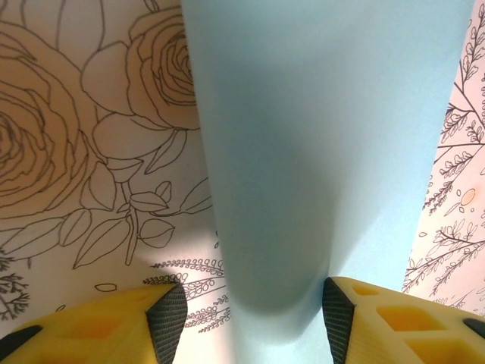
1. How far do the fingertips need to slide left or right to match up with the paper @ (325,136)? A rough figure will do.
Right: 2 cm
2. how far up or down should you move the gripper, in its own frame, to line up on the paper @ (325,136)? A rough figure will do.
Up: 5 cm
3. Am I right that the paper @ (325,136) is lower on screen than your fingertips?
No
